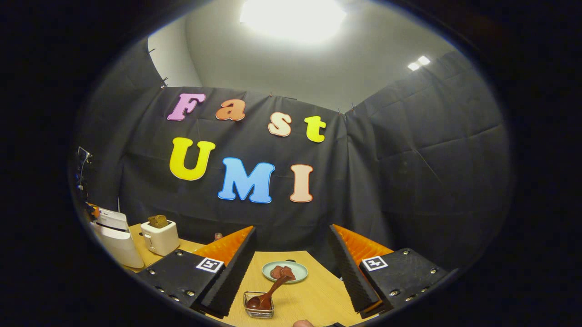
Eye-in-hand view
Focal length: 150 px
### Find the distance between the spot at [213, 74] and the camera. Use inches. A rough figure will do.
73 inches

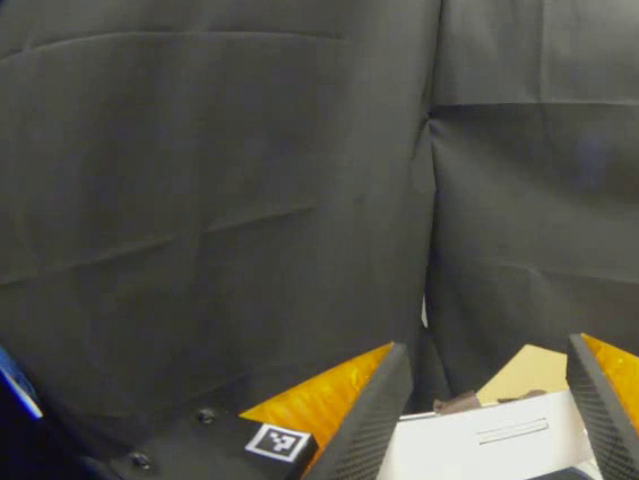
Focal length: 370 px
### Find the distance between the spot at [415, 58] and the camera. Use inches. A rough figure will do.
30 inches

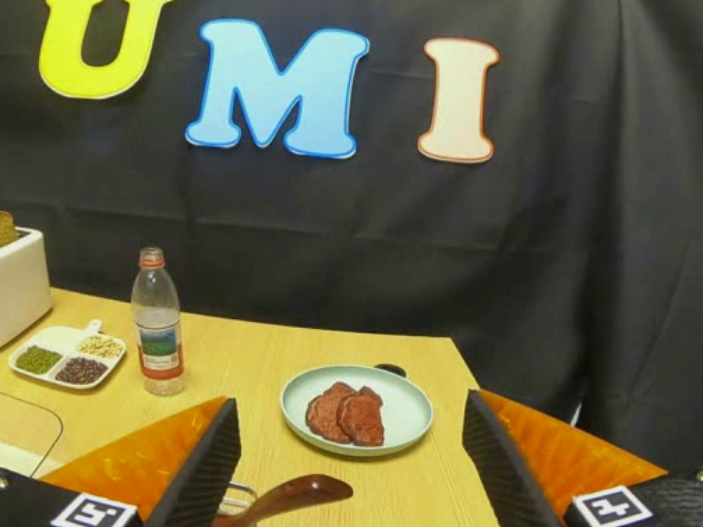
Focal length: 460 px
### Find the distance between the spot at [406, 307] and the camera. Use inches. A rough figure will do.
37 inches

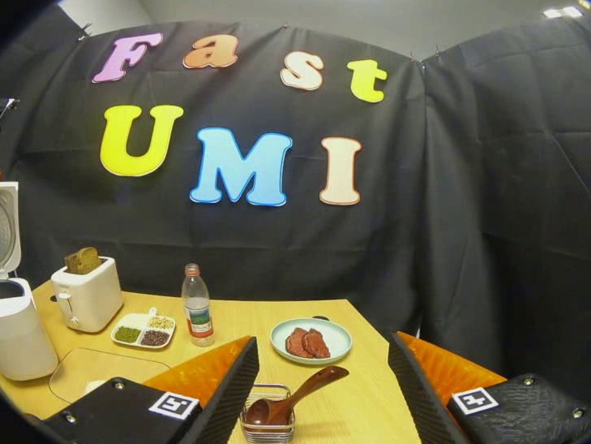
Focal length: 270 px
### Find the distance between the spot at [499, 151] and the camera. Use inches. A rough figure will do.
25 inches

